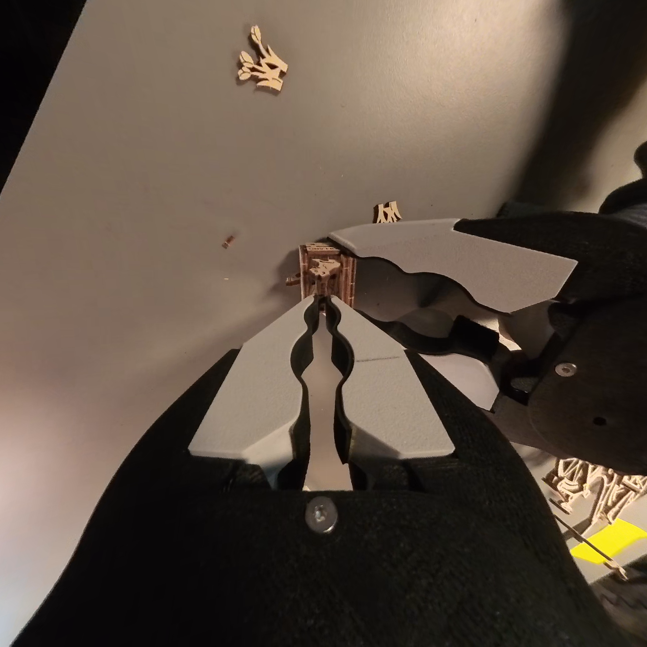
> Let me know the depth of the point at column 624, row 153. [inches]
Its depth is about 6.1 in.
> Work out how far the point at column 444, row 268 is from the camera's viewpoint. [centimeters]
Estimated at 11.3 cm.
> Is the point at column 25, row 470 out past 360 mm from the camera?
nope
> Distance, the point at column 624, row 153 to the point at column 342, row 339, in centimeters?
About 20.1 cm.
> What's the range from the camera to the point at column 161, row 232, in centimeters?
The depth is 14.7 cm.
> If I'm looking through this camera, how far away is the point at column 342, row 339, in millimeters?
Its depth is about 101 mm.
